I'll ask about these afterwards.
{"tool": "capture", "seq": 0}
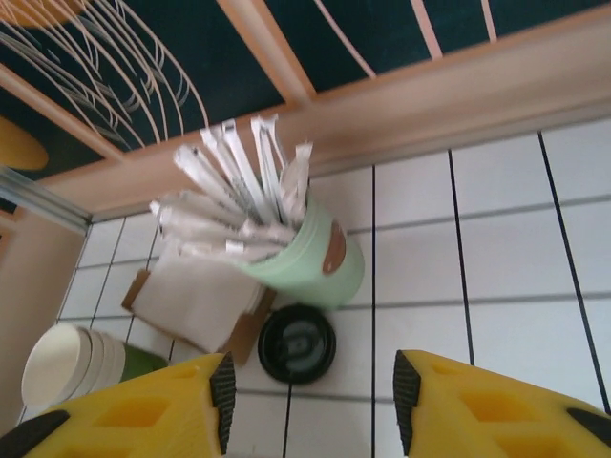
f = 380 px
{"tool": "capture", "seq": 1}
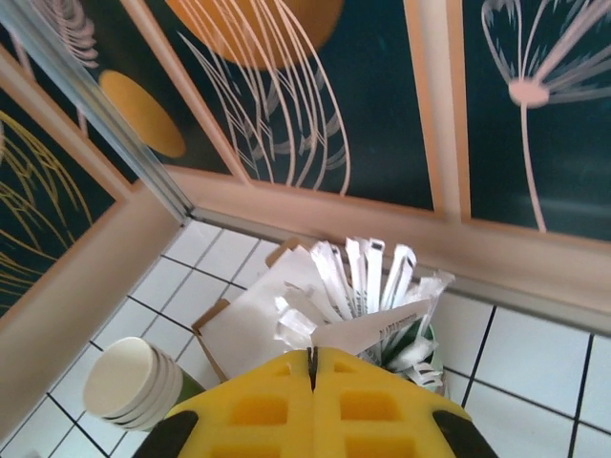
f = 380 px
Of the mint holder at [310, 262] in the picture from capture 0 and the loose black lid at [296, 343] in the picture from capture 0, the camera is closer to the mint holder.
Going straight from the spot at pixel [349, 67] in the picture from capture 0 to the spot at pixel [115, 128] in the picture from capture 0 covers three hundred sixty-four millimetres.
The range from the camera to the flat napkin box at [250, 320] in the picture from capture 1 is five hundred thirty-nine millimetres.
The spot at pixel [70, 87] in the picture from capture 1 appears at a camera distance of six hundred thirty-four millimetres.
